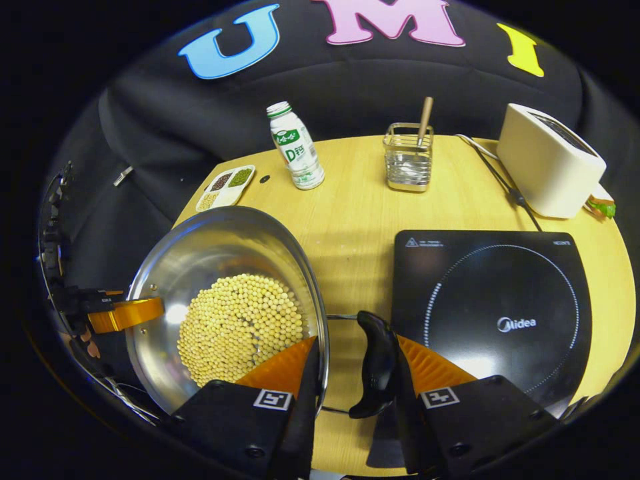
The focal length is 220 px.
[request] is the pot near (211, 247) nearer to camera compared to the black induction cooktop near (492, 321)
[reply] no
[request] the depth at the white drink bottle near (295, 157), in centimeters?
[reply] 35.6 centimeters
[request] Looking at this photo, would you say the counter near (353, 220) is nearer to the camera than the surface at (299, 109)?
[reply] yes
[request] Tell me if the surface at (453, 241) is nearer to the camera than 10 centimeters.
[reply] no
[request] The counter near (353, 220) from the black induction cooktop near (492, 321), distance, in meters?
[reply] 0.265 meters
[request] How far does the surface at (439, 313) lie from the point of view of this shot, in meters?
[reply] 0.175 meters
